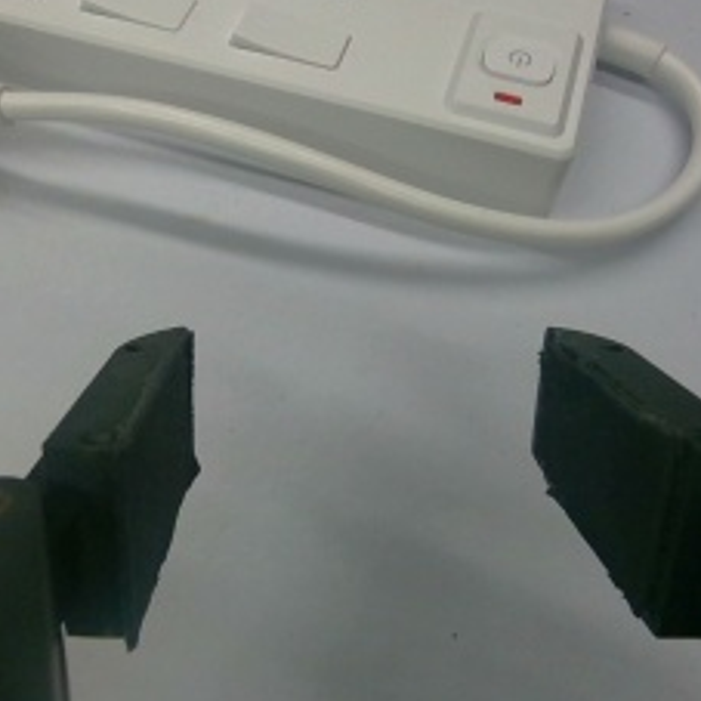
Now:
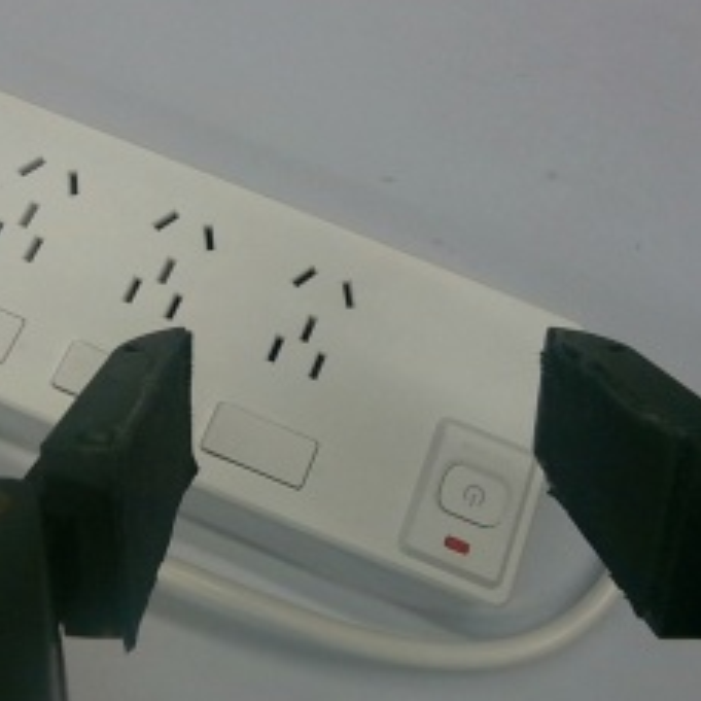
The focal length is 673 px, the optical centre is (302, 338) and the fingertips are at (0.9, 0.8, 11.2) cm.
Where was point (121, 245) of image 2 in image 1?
out of view
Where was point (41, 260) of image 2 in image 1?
out of view
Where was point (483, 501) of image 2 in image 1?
[530, 62]
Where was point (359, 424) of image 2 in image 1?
[392, 21]
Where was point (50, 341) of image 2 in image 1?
out of view
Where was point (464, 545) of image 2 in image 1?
[516, 98]
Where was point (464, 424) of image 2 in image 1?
[502, 13]
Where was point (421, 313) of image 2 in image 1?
out of view
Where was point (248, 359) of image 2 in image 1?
out of view
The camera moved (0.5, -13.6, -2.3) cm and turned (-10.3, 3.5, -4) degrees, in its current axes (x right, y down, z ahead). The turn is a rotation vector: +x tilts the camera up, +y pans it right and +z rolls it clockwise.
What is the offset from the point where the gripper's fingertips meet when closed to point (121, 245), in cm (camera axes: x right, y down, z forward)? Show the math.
Match in image 1: out of view, so can't triangulate
Depth: about 19.2 cm
Right of the camera = (x - centre x) * depth / focal length = (121 - 302) * 19.2 / 673 = -5.2 cm
Down from the camera = (y - centre y) * depth / focal length = (245 - 338) * 19.2 / 673 = -2.7 cm
Offset = (right, down, depth) - fingertips = (-5.2, -2.7, 19.2) - (0.9, 0.8, 11.2) = (-6.1, -3.5, 8.0) cm
Between the fingers? no
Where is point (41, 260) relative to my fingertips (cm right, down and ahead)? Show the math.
Match in image 1: out of view, so can't triangulate
Depth: about 18.9 cm
Right of the camera = (x - centre x) * depth / focal length = (41 - 302) * 18.9 / 673 = -7.3 cm
Down from the camera = (y - centre y) * depth / focal length = (260 - 338) * 18.9 / 673 = -2.2 cm
Offset = (right, down, depth) - fingertips = (-7.3, -2.2, 18.9) - (0.9, 0.8, 11.2) = (-8.2, -3.0, 7.7) cm
Between the fingers? no
